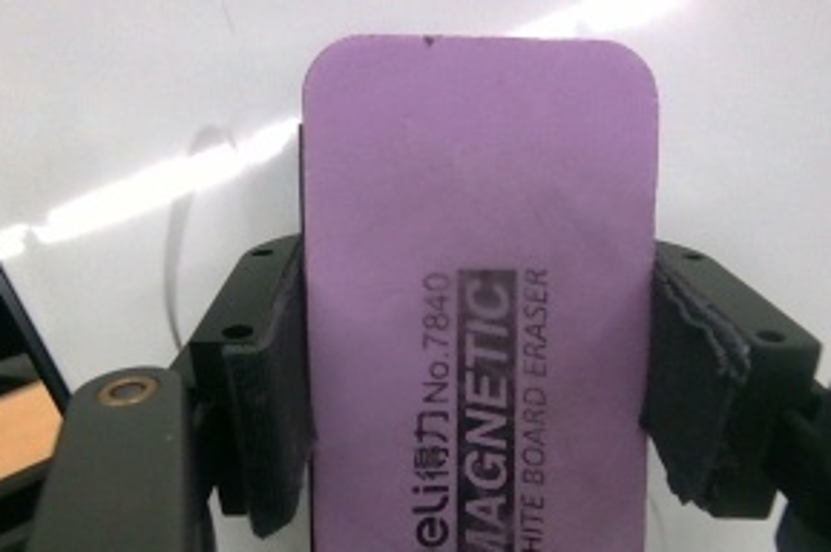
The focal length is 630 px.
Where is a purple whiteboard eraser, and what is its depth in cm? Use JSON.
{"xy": [478, 136], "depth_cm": 9.2}
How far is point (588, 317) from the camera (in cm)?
9.8
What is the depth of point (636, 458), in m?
0.10
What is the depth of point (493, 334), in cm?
9.8
